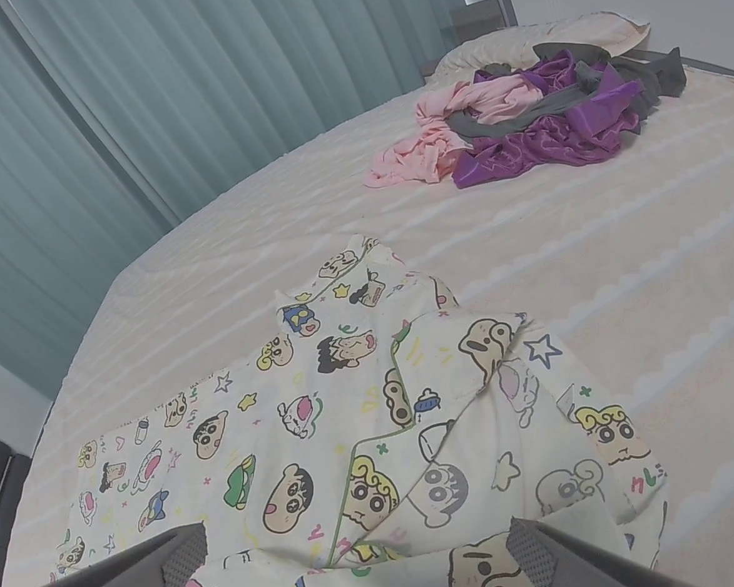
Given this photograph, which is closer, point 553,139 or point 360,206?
point 553,139

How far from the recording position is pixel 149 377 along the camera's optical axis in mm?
424

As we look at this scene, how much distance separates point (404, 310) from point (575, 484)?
0.563 ft

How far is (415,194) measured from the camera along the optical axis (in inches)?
18.70

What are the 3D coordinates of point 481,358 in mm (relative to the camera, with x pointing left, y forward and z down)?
(-77, 208, 41)

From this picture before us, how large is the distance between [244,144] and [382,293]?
1417 millimetres

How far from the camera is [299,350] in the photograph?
1.033 ft

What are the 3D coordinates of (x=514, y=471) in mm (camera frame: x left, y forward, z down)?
(-82, 150, 93)

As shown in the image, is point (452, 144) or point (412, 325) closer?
point (412, 325)

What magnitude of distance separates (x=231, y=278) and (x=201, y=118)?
1.166 metres

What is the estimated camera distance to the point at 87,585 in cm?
3.1

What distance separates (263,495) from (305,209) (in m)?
0.515

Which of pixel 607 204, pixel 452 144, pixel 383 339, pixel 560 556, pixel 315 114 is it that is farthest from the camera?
pixel 315 114

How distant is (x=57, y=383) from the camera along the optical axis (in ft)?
5.261

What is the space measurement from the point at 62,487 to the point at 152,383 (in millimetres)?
251

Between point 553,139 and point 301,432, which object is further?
point 553,139

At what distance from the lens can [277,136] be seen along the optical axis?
4.702 ft

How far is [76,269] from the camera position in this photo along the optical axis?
4.518ft

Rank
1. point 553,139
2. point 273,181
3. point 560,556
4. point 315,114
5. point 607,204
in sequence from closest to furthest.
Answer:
point 560,556 < point 607,204 < point 553,139 < point 273,181 < point 315,114

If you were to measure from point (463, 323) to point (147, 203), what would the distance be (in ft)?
5.455

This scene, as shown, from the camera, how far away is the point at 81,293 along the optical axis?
4.745ft

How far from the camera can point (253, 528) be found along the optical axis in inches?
7.03

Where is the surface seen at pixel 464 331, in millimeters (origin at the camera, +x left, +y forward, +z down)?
(-68, 222, 25)
